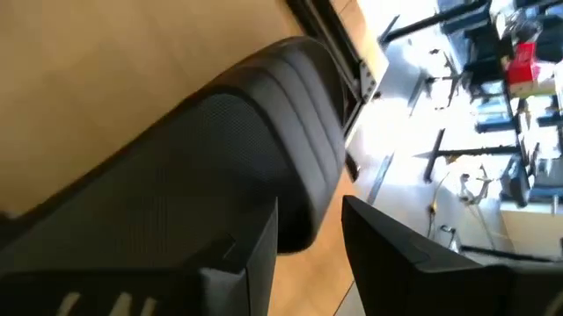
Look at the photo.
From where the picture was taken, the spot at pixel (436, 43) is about 10.0ft away.
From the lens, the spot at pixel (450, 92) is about 10.1ft away.
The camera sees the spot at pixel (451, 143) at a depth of 10.2ft.
